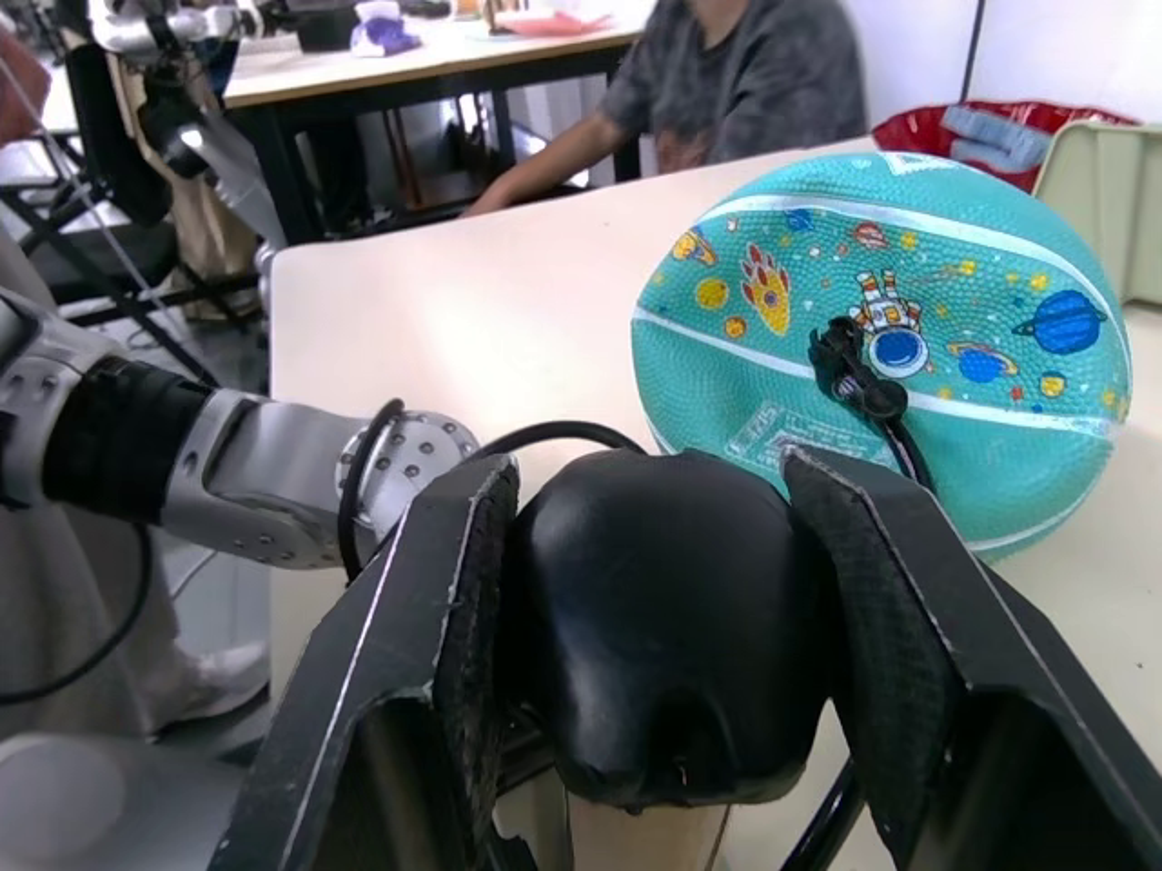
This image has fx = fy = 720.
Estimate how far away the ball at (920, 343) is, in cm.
24.4
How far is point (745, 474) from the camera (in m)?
0.090
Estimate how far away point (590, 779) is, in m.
0.065
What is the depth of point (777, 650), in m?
0.071
